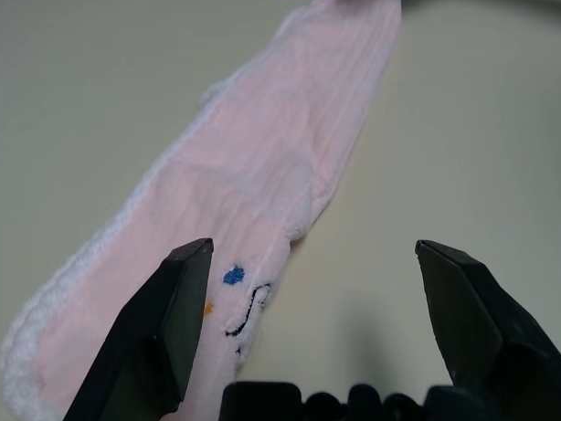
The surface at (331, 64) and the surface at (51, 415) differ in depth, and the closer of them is the surface at (51, 415).
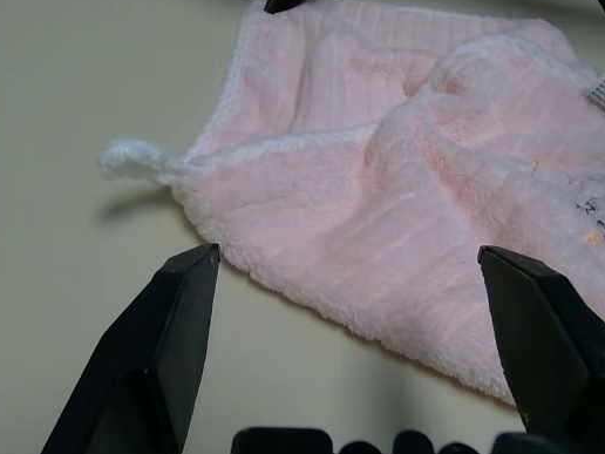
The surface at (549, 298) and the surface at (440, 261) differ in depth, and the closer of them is the surface at (549, 298).
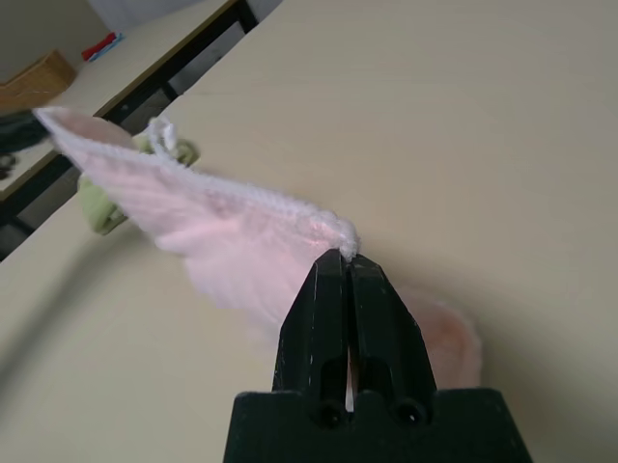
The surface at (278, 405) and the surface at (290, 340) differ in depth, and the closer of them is the surface at (278, 405).
